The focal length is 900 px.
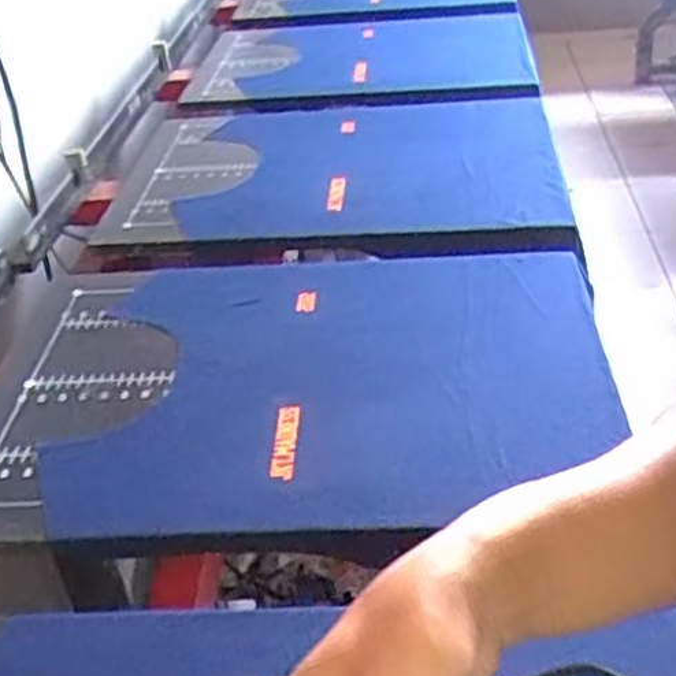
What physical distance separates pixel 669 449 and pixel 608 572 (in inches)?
2.91

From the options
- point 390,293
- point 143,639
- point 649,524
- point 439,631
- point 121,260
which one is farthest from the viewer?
point 121,260

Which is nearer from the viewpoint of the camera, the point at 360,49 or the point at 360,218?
the point at 360,218

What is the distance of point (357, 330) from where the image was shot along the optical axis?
0.944 m

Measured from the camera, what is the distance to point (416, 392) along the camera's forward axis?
0.854 metres

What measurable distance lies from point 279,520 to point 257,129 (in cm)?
83.5

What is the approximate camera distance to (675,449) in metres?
0.417

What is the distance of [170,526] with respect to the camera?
0.733 metres

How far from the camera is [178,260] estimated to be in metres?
1.085

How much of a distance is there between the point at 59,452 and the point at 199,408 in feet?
0.422

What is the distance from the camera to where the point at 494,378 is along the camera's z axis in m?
0.852

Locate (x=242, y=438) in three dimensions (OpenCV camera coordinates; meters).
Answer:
(-0.085, 0.089, 0.812)

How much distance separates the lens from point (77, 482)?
78.4cm

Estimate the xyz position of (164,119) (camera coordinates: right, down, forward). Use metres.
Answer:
(-0.283, -0.357, 1.466)

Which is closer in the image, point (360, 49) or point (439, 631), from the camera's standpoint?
point (439, 631)

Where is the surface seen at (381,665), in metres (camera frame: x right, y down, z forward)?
(0.015, 0.115, 0.321)

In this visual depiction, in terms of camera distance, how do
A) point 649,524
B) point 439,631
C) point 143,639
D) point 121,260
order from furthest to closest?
point 121,260 > point 143,639 > point 649,524 > point 439,631

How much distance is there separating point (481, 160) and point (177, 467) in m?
0.640

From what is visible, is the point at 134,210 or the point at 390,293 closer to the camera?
the point at 390,293

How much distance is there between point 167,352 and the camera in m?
0.933

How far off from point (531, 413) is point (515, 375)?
0.185ft

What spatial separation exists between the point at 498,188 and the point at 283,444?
51.6 cm

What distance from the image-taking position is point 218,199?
122.6cm
